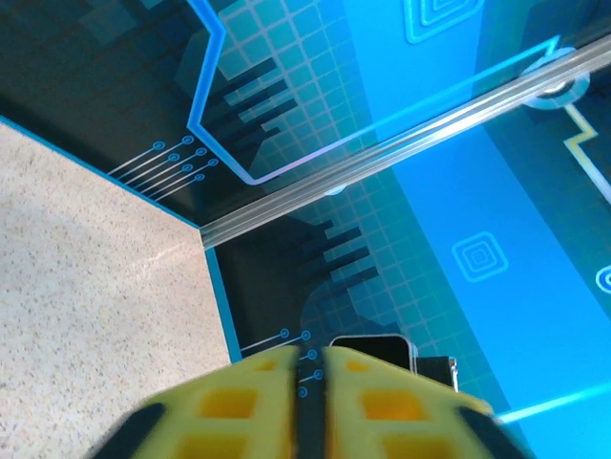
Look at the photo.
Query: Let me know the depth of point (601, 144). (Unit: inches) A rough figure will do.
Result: Roughly 25 inches.
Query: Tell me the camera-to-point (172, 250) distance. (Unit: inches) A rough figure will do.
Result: Roughly 25 inches.
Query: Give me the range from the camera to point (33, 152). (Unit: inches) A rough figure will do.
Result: Roughly 17 inches.
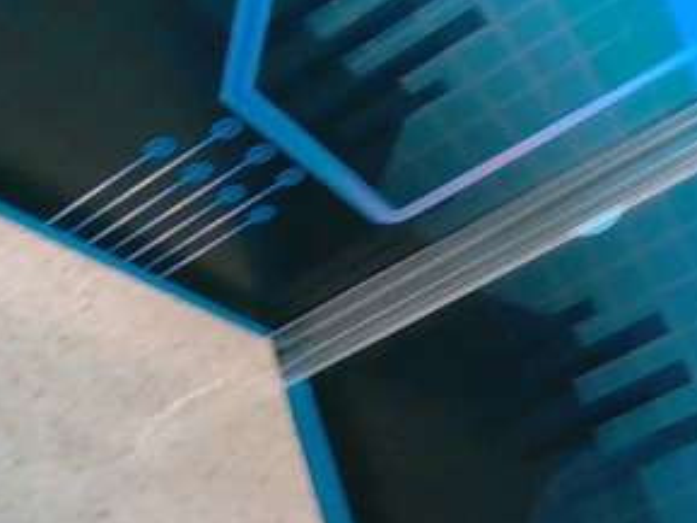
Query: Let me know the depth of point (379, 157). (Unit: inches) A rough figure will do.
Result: Roughly 27 inches.
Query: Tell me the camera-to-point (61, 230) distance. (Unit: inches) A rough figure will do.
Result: Roughly 26 inches.
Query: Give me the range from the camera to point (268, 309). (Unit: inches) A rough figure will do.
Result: Roughly 32 inches.
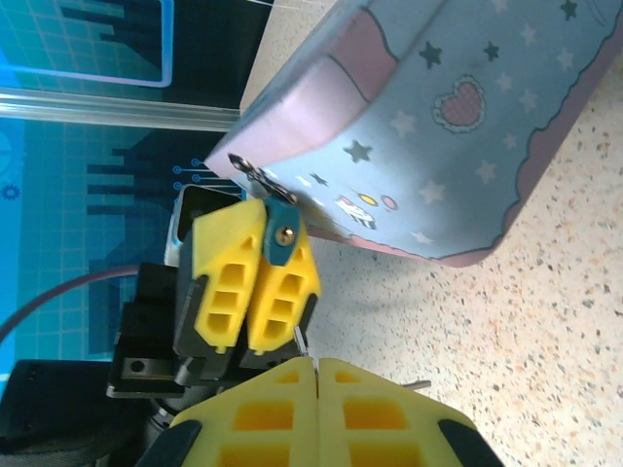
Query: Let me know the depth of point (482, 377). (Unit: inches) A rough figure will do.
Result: Roughly 8 inches.
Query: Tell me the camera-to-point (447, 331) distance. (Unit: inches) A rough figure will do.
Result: Roughly 9 inches.
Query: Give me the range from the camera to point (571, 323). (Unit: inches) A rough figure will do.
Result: Roughly 6 inches.
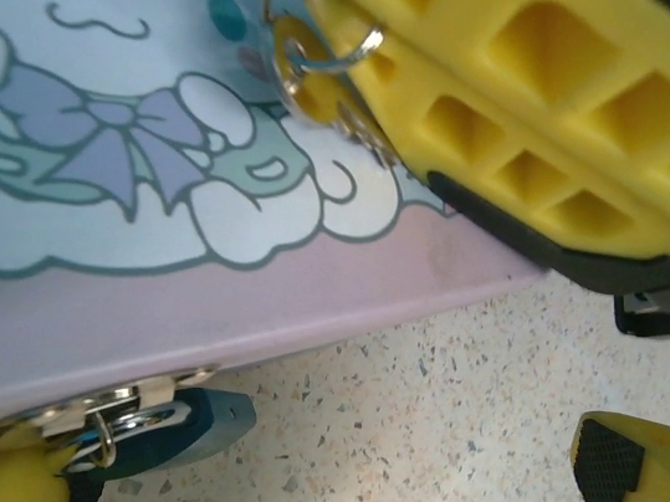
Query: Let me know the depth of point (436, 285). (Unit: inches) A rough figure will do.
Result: Roughly 3 inches.
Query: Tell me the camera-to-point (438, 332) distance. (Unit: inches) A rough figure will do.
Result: Roughly 7 inches.
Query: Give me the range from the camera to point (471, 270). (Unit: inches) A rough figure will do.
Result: Roughly 3 inches.
